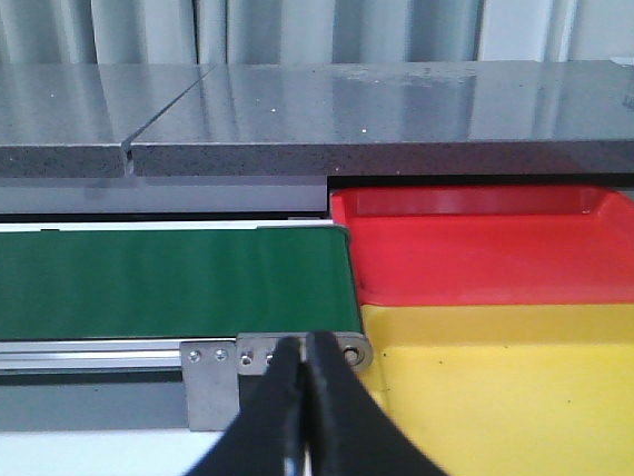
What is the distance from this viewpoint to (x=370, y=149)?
601 mm

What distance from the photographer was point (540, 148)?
601mm

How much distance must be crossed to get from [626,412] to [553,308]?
8.6cm

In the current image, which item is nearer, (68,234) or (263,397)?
(263,397)

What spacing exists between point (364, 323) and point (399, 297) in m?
0.095

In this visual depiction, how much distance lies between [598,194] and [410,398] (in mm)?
401

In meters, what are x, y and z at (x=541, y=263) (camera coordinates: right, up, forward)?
(0.219, -0.024, 0.547)

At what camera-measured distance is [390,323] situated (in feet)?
1.387

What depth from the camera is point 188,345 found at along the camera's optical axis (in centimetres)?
32.5

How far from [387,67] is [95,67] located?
23.41 inches

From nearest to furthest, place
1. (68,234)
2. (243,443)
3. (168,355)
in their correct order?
(243,443) < (168,355) < (68,234)

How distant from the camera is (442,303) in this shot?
1.396ft

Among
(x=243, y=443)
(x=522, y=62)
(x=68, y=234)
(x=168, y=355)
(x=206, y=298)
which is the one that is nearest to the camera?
(x=243, y=443)

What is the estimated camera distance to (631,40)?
3.866 feet

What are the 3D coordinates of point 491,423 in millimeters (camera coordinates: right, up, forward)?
(110, -118, 356)

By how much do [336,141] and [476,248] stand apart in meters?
0.188

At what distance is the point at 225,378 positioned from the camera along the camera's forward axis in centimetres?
33.4

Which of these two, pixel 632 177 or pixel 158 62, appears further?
pixel 158 62

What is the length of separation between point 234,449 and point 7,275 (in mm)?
383

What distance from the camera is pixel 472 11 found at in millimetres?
1181

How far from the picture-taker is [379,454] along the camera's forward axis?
2.83 inches

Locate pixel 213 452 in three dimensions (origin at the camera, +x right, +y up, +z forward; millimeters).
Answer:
(-14, -28, 73)

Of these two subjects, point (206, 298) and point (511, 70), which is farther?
point (511, 70)
